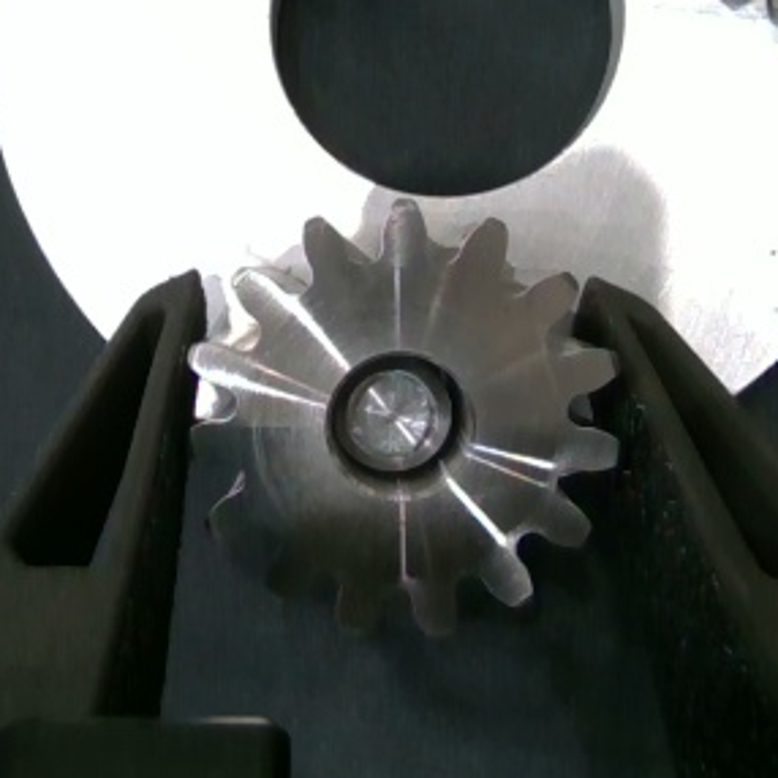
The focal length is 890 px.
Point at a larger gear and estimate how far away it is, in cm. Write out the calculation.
Pixel: (403, 371)
Edge pixels: (397, 205), (410, 607)
Span in pixels = √((410 − 397)² + (607 − 205)²) = 402 px
Physical span ≈ 4.6 cm
Distance = focal length × physical span / span in pixels = 890 × 4.6 / 402 = 10.2 cm
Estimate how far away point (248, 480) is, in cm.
10.0
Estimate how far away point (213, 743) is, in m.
0.061
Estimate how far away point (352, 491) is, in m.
0.097
